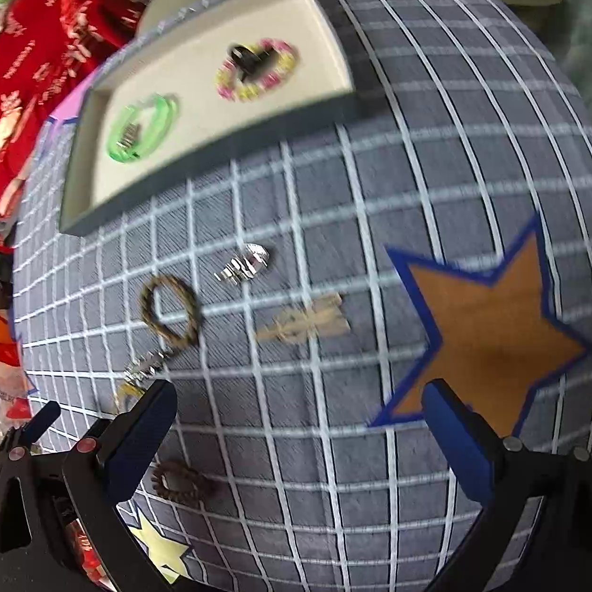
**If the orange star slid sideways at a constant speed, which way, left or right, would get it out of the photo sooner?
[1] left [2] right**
[2] right

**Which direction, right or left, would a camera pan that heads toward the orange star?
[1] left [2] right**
[2] right

